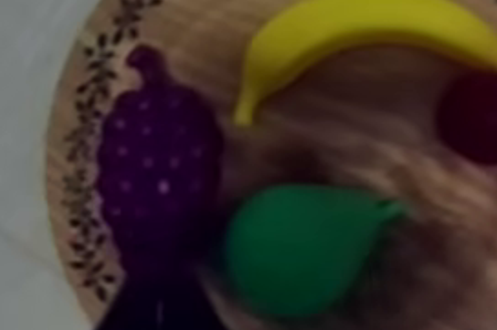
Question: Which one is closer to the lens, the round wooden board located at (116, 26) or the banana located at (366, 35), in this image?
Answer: The banana

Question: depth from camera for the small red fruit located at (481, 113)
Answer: 31.1cm

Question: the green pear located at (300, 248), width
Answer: 6.6cm

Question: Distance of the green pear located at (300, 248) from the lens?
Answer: 31.6cm

